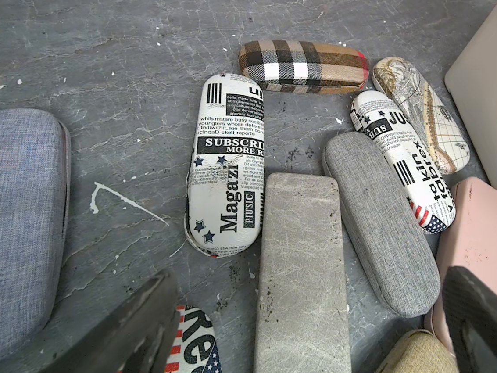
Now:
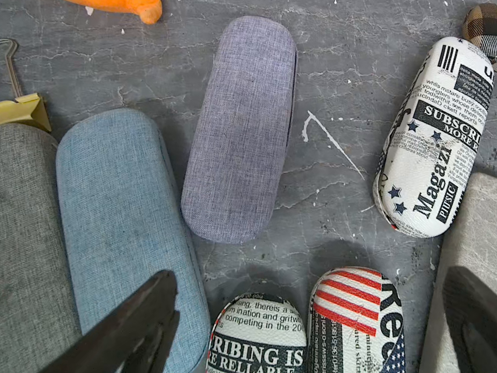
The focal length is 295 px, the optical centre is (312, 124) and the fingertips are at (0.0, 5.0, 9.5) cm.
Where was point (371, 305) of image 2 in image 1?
[174, 341]
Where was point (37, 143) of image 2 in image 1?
out of view
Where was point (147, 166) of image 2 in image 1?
out of view
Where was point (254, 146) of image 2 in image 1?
[10, 240]
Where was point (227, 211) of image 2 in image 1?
out of view
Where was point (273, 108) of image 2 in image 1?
[32, 193]
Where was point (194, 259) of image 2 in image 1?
out of view
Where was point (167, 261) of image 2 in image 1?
out of view
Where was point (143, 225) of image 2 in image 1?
out of view
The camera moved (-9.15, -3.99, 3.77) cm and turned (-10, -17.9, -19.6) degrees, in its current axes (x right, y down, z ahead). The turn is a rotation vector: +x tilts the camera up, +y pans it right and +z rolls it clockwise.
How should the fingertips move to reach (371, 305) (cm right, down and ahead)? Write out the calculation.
In image 1: (174, 341)
Lens distortion: small
With the camera's turn undone = (174, 341) rotated by (10, 17.9, 19.6) degrees = (237, 221)
Parallax in x = 237 - 371 = -134 px
Pixels from centre = 237 - 312 = -75 px
Depth = (focal length × move right - pixels from centre × move ahead) / parallax = (295 × (-9.15) - (-75) × 3.77) / (-134) = (-2699.25 - (-282.75)) / (-134) = -2416.5 / (-134) = 18.0 cm
Right of the camera ≈ 3.6 cm
Down from the camera ≈ 10.3 cm
From the fingertips = (right, down, depth) - fingertips = (3.6, 10.3, 18.0) - (0.0, 5.0, 9.5) = (3.6, 5.3, 8.5) cm
Between the fingers? no
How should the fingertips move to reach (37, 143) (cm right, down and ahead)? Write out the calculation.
In image 1: out of view, so can't triangulate
Estimated depth ≈ 18.8 cm
Right of the camera = (x - centre x) × depth / focal length = (37 - 312) × 18.8 / 295 = -17.5 cm
Down from the camera = (y - centre y) × depth / focal length = (143 - 124) × 18.8 / 295 = 1.2 cm
From the fingertips = (right, down, depth) - fingertips = (-17.5, 1.2, 18.8) - (0.0, 5.0, 9.5) = (-17.5, -3.8, 9.3) cm
Between the fingers? no
